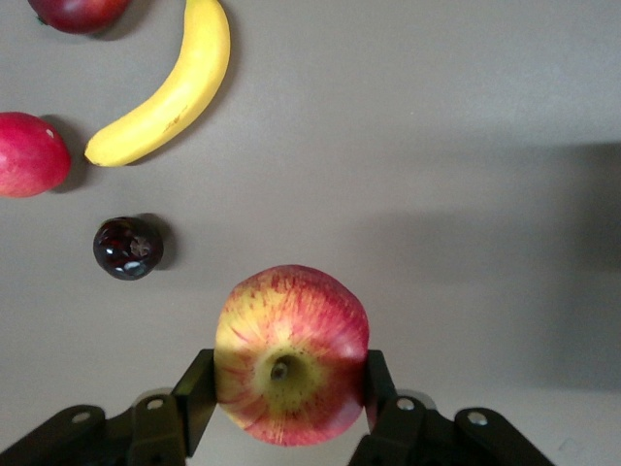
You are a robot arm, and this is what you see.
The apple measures 59 mm across.
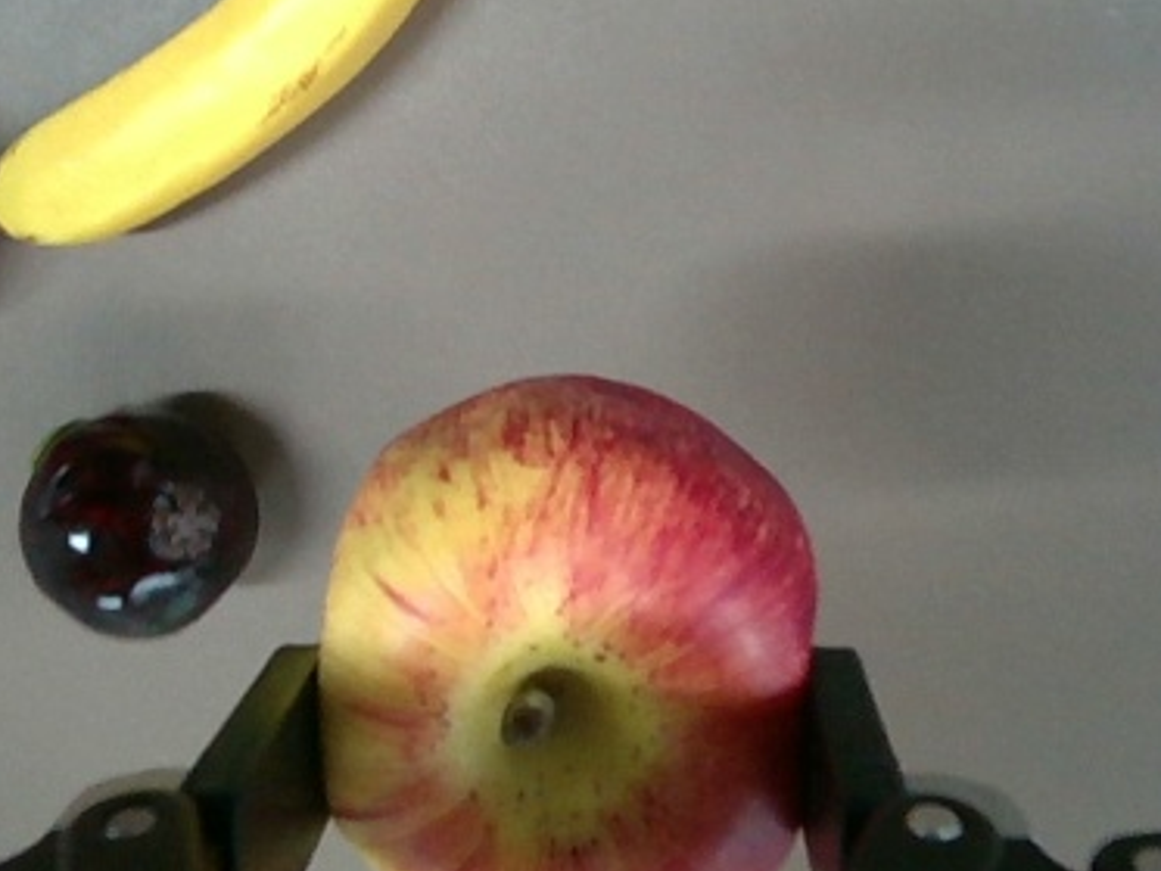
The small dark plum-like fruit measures 59 mm across.
